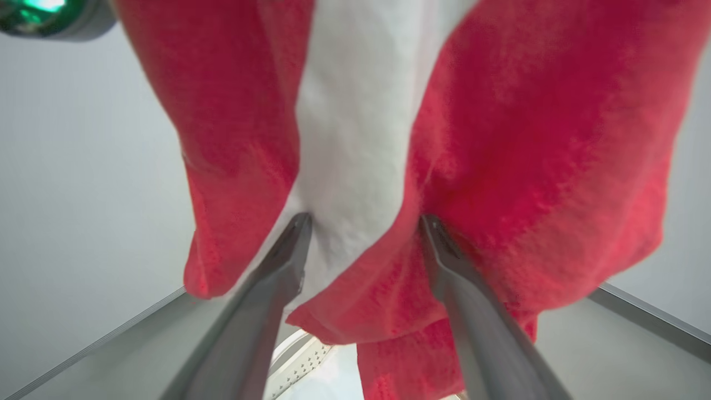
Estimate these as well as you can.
From the camera's viewpoint, the farther of the point at column 188, row 336 and the point at column 115, row 328 is the point at column 188, row 336.
The direct distance between the point at column 188, row 336 and the point at column 582, row 347 works out to 76.6 cm.
The scene depth at the point at column 650, row 332 is 51.0 cm.
